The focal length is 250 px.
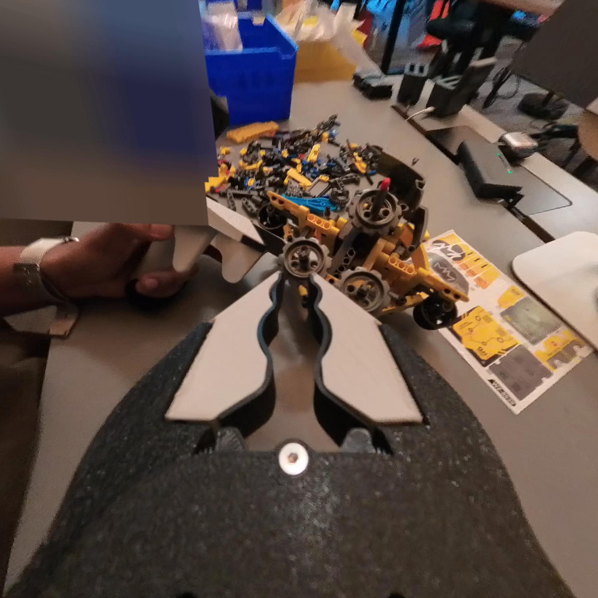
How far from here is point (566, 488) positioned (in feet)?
0.63

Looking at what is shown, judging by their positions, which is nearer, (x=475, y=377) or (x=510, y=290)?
(x=475, y=377)

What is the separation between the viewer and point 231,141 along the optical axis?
43.9 cm

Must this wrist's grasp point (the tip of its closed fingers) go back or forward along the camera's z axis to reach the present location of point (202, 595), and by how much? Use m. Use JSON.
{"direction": "back", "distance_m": 0.116}

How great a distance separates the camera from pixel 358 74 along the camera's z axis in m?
0.57

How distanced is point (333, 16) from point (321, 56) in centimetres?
7.5

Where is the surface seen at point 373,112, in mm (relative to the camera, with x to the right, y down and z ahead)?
(156, -390, 524)

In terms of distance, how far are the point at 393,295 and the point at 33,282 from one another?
0.31 meters

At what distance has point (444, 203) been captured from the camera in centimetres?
37.2

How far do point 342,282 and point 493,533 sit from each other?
0.14 meters

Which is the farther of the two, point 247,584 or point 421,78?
point 421,78

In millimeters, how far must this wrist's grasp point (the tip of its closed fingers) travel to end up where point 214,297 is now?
148

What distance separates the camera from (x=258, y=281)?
0.929 feet

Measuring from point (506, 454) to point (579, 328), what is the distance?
0.554 ft

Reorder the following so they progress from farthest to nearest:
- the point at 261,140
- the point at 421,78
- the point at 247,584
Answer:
the point at 421,78
the point at 261,140
the point at 247,584

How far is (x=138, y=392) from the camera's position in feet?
0.23

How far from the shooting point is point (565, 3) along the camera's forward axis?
0.781 ft

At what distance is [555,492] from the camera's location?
0.19 m

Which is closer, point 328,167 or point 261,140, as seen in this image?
point 328,167

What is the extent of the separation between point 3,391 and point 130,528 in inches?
9.66

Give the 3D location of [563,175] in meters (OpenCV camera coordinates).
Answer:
(0.447, -0.209, 0.424)

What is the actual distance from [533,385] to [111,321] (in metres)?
0.41

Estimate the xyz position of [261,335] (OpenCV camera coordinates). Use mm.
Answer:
(-14, 13, 92)

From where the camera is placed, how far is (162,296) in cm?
23.8

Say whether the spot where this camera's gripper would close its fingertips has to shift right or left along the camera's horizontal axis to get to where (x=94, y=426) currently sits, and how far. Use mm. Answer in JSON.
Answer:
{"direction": "left", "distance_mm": 163}

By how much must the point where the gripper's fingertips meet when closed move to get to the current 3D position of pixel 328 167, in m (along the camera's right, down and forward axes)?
(0.047, -0.196, 0.248)

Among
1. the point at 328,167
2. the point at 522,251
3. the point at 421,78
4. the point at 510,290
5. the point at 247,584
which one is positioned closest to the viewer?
the point at 247,584
